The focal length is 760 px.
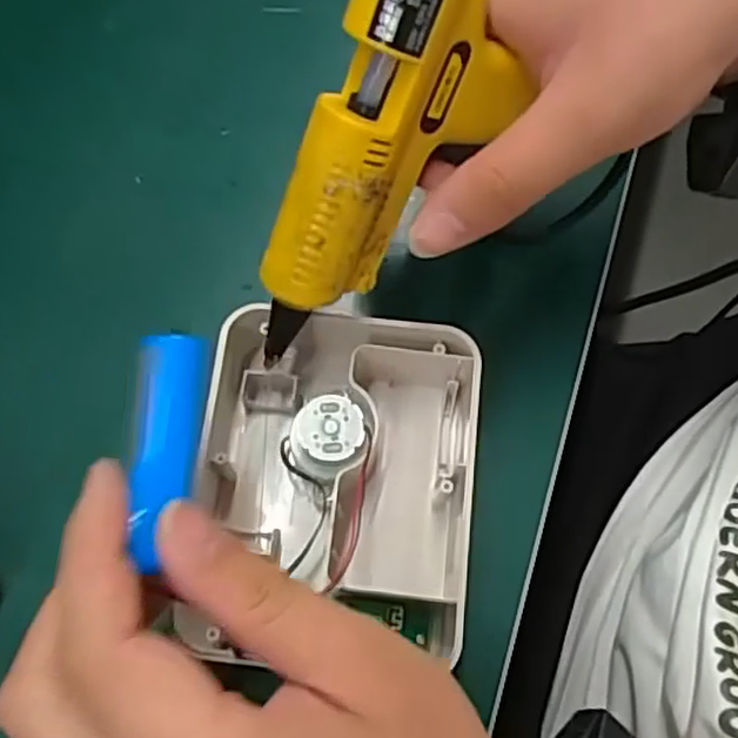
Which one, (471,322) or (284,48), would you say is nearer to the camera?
(471,322)

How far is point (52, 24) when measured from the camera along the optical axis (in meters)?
0.39

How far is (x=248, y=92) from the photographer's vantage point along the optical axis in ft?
1.25

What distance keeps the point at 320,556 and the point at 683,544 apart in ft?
0.56

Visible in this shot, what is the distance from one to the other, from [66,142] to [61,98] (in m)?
0.03

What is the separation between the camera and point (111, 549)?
0.620ft

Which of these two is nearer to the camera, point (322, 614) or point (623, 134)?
point (322, 614)

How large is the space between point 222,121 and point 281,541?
0.21 meters

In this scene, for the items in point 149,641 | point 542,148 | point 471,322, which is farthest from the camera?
point 471,322

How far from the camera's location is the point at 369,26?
0.21 meters

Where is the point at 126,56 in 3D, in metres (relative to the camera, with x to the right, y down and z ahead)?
(-0.123, -0.158, 0.386)

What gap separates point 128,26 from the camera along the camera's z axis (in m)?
0.39

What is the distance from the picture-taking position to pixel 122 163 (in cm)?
36.2

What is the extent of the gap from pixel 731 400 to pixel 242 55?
1.046 ft

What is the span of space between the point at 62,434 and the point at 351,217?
0.592ft

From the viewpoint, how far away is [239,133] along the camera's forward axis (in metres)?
0.37

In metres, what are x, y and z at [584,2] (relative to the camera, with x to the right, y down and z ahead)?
(0.064, -0.108, 0.226)

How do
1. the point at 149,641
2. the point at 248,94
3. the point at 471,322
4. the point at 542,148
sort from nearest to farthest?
the point at 149,641, the point at 542,148, the point at 471,322, the point at 248,94

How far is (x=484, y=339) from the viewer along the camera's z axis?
332 mm

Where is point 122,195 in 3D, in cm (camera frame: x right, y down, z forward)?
(-11.6, -8.1, 35.8)

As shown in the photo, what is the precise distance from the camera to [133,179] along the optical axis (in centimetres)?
35.9

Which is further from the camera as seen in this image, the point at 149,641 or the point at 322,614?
the point at 322,614

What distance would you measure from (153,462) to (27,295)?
0.611 ft
